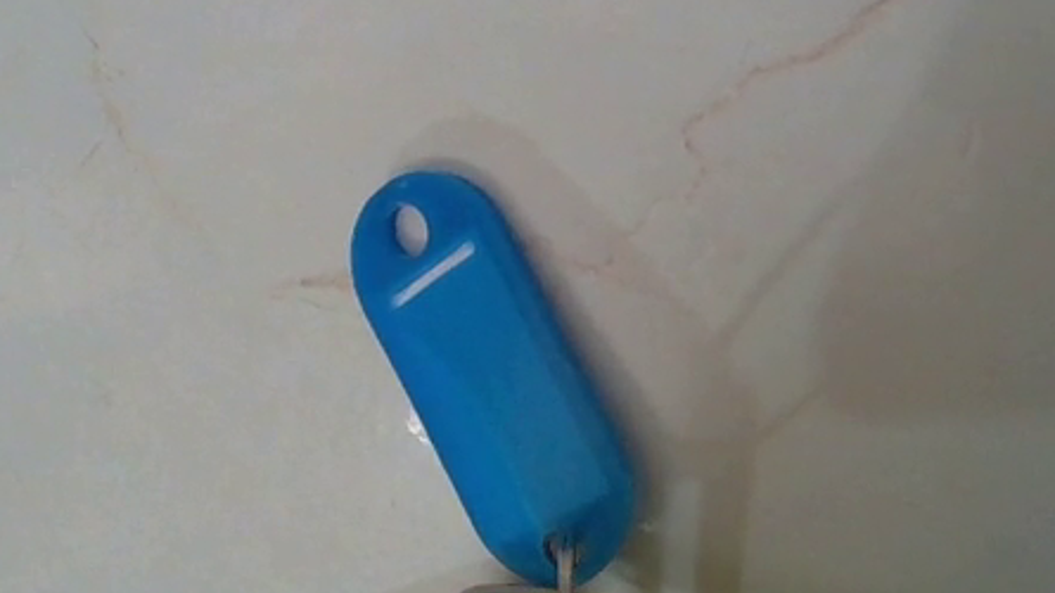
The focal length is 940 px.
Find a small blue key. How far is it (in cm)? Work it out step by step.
Pixel: (522, 432)
Opposite edges: (394, 181), (594, 572)
Span in the image = sqrt((594 - 394)^2 + (572 - 181)^2) = 439 px
Real span ≈ 4.8 cm
Depth = focal length * real span / span in the image = 940 * 4.8 / 439 = 10.3 cm
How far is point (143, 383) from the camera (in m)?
0.138
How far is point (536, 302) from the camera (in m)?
0.099
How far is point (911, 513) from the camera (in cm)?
9.0
